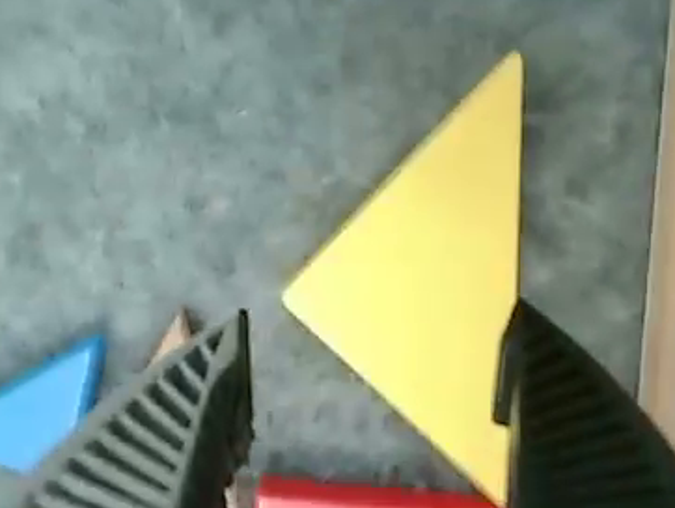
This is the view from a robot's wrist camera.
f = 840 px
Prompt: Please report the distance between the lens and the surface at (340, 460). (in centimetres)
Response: 19.5

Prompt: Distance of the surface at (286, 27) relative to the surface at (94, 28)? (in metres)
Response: 0.040

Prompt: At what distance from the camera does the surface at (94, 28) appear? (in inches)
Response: 6.9

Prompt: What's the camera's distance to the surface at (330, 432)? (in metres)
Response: 0.193

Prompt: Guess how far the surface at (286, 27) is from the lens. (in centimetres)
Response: 17.5

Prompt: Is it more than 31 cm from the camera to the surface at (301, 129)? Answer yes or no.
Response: no

